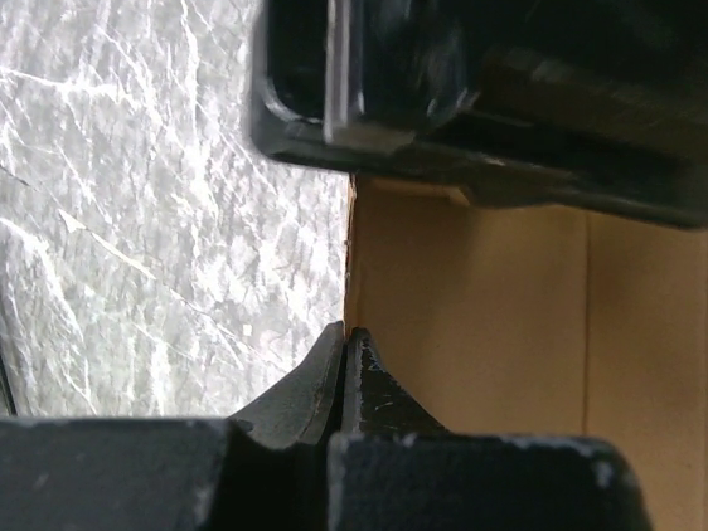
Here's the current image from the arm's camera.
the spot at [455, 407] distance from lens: 18 cm.
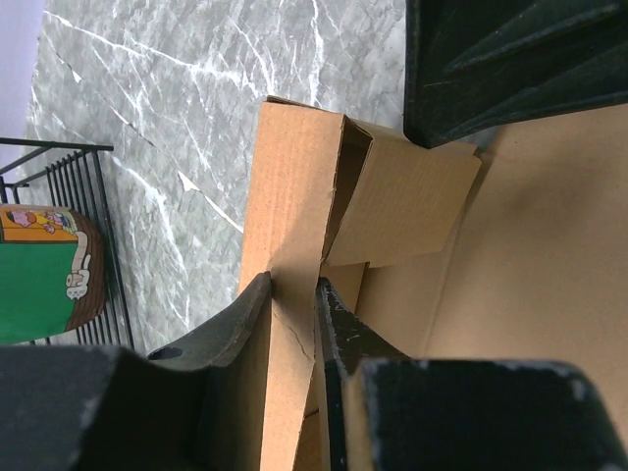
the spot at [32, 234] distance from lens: 32 cm.
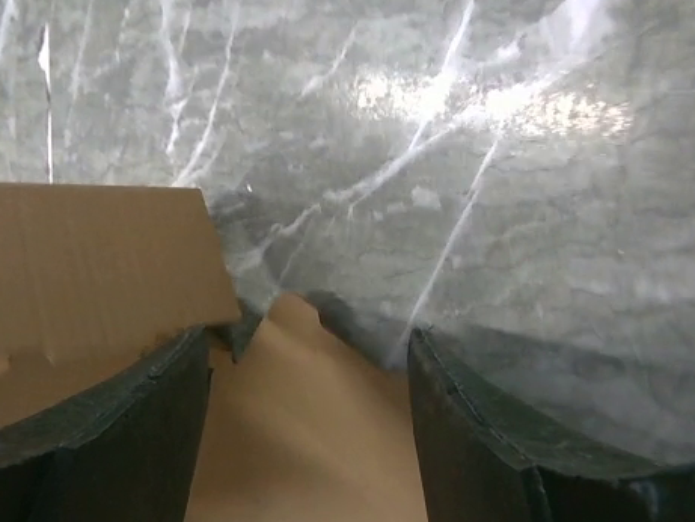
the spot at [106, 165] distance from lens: 25 cm.
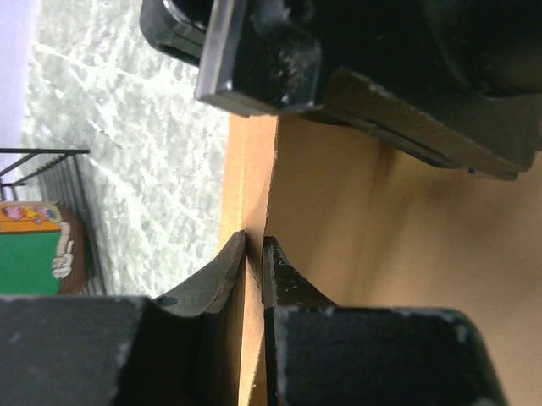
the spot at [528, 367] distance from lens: 17 cm.
